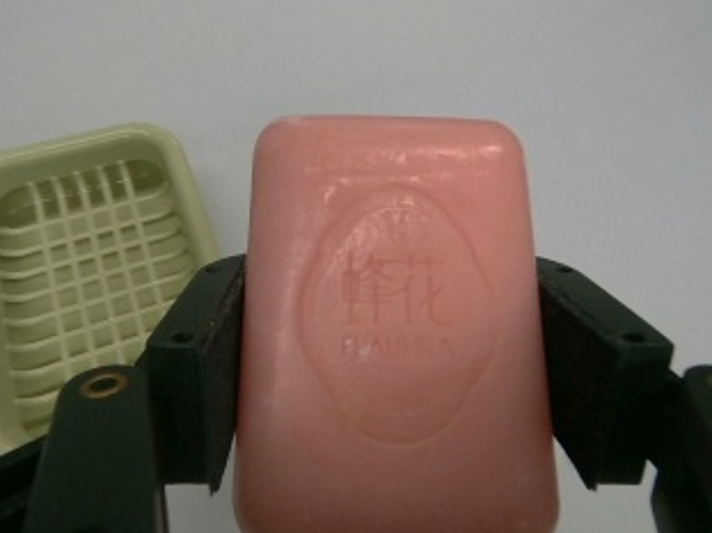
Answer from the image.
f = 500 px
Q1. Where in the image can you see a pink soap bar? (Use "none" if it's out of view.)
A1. (394, 332)

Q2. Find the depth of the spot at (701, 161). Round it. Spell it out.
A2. Twenty-seven centimetres

